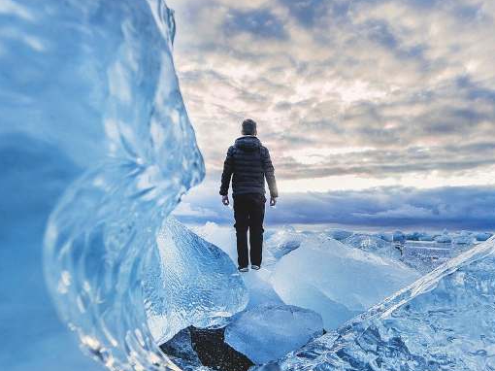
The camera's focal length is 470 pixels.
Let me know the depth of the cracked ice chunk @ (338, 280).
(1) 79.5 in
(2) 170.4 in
2
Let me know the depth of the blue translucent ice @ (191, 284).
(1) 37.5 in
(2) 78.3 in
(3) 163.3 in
3
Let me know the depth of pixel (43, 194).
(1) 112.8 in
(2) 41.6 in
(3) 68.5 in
3
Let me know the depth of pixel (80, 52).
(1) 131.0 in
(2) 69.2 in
2
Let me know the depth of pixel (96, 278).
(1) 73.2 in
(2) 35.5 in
1
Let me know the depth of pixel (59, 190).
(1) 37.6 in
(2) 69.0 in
2
